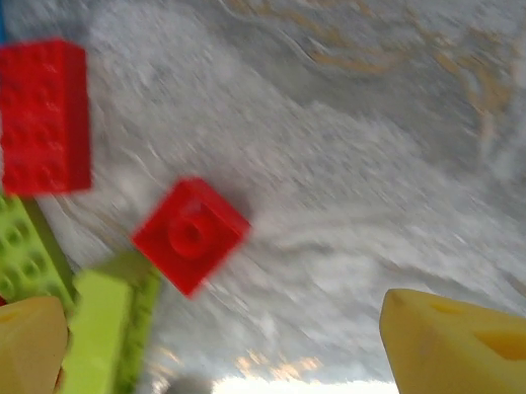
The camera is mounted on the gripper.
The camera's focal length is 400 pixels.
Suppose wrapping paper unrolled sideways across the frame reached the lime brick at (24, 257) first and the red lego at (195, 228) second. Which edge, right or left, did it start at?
left

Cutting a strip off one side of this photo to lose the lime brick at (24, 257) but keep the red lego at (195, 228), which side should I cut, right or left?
left

